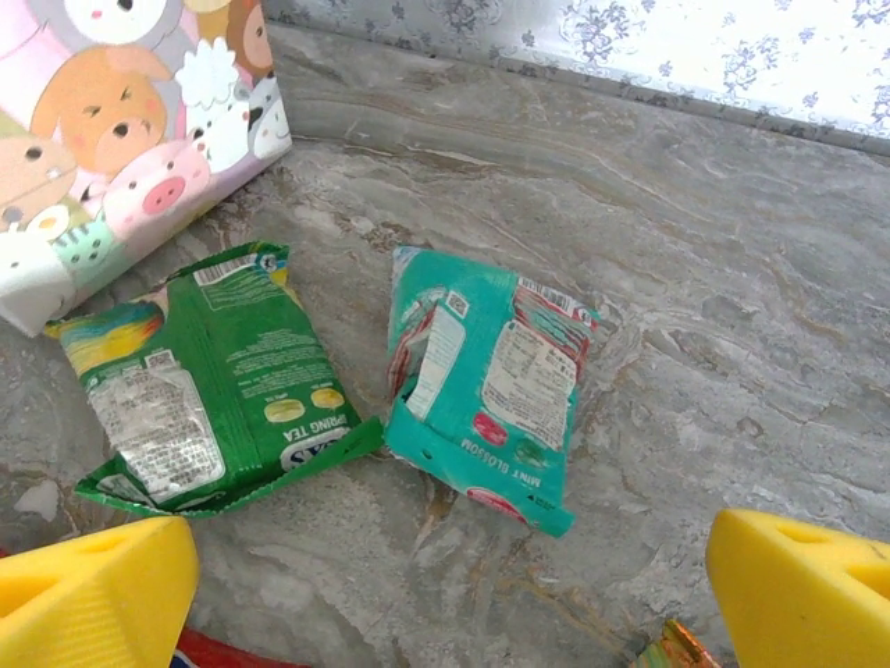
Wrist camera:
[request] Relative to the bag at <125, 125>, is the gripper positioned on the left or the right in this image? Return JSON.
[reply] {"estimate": "right"}
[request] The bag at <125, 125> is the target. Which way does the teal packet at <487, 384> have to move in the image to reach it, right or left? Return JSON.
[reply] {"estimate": "left"}
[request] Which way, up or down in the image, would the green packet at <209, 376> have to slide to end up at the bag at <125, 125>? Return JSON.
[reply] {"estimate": "up"}
